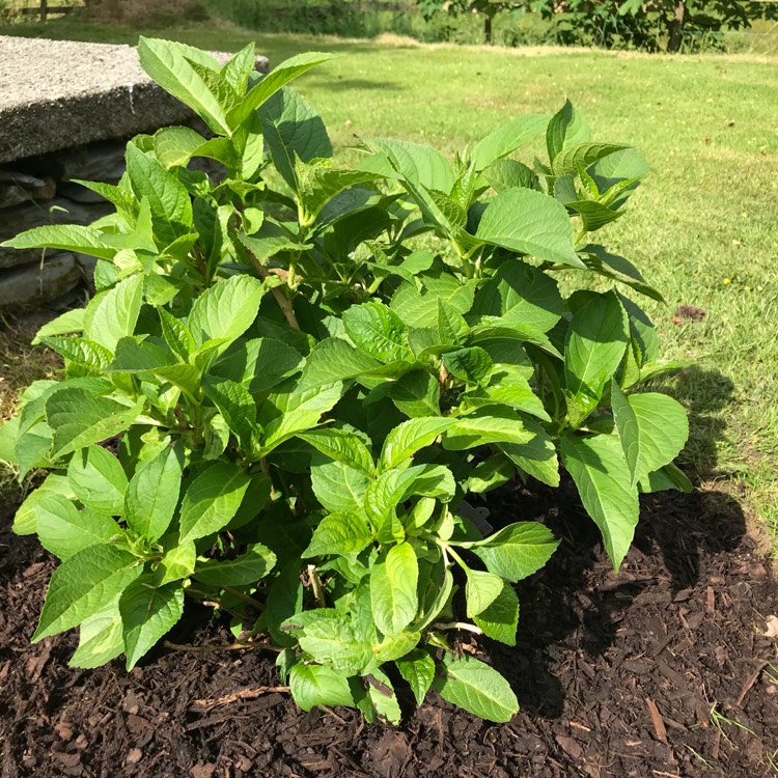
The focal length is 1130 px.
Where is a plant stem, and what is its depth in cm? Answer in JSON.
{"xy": [221, 647], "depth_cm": 116.0}
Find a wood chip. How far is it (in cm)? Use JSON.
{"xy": [234, 697], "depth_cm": 115.5}
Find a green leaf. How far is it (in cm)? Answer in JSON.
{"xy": [604, 489], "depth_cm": 103.7}
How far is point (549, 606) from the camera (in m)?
1.278
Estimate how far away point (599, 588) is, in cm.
130.6
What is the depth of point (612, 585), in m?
1.313
